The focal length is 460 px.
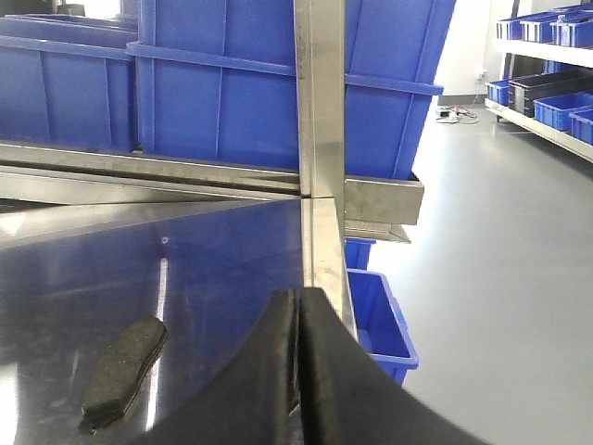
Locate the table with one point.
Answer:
(321, 246)

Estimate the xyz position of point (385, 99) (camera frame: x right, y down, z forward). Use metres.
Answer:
(0.137, -0.166, 0.706)

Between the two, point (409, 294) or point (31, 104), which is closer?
point (31, 104)

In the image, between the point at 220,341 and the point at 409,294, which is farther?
the point at 409,294

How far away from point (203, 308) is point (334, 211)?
9.85 inches

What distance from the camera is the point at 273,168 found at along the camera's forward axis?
721 millimetres

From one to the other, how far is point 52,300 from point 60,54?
44.4cm

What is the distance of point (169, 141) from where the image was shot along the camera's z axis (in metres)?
0.739

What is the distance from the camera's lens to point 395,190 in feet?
2.359

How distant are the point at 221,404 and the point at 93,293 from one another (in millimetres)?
431

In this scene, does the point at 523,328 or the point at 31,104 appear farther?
the point at 523,328

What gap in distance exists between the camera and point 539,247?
209.1 cm

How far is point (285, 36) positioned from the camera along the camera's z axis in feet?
2.217

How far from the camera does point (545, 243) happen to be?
6.974 feet

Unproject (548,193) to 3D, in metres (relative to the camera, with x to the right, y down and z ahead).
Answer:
(1.433, -0.086, 2.653)

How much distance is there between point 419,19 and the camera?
0.664 m

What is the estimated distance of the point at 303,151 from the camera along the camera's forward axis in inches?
25.52

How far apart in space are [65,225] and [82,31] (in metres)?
0.553
